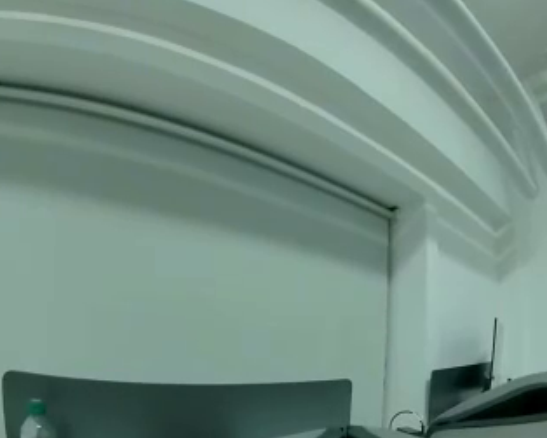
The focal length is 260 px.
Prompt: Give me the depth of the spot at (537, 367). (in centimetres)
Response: 97.3 centimetres

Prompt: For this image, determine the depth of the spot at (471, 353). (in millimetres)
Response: 1039 millimetres

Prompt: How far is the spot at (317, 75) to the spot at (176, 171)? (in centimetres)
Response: 60.8 centimetres

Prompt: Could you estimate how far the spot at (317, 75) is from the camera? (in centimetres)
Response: 99.9 centimetres

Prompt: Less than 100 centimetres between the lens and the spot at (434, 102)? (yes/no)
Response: No

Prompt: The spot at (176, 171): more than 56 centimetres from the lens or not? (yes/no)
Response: Yes

